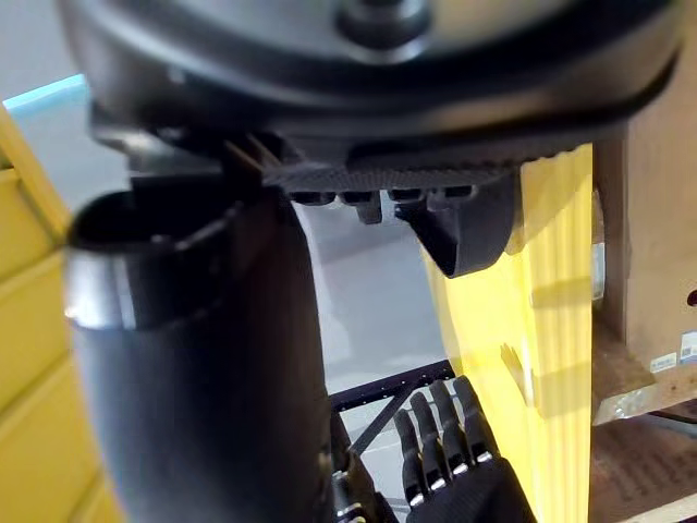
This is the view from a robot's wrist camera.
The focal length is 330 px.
Which is closer to the camera if you compare the spot at pixel (315, 303) and the spot at pixel (249, 171)?
Options: the spot at pixel (315, 303) | the spot at pixel (249, 171)
the spot at pixel (249, 171)

Tell me how far into the scene the spot at pixel (455, 142) sits, measured from the camera.
Options: 0.6 inches | 1.0 inches | 2.5 inches | 1.6 inches
2.5 inches

What distance is the spot at pixel (260, 243) from the camera at?
Options: 0.6 inches | 4.4 inches | 1.2 inches | 2.3 inches
2.3 inches

how far apart the spot at pixel (315, 303) and the spot at pixel (455, 142)
Options: 0.9 inches | 4.0 inches | 1.9 inches
1.9 inches

